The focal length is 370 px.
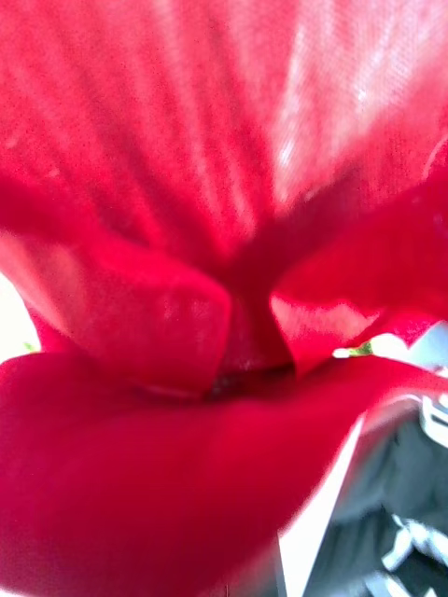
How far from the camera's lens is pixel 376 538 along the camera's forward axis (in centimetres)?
104.0

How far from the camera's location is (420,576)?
37.95 inches

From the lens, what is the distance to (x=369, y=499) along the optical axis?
1.018 metres

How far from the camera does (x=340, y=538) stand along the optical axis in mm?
1052

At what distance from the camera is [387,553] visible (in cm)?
101.6

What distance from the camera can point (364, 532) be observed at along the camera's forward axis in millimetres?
1051
